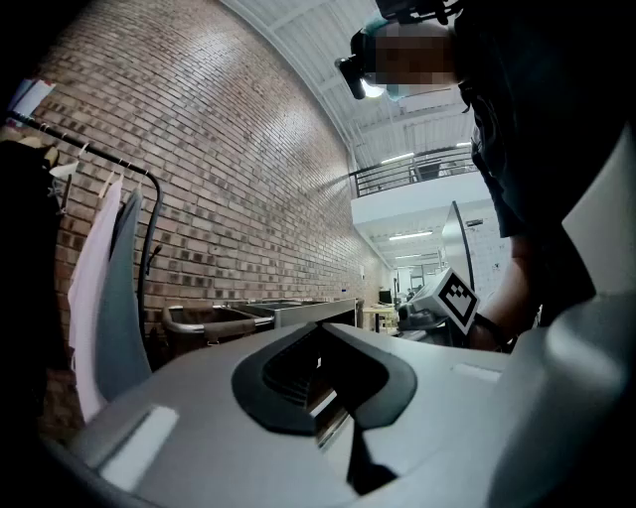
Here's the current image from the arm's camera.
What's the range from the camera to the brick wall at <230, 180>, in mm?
850 mm from the camera.

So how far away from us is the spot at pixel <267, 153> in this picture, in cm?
116.8 cm, roughly.

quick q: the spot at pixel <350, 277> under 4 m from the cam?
Yes.

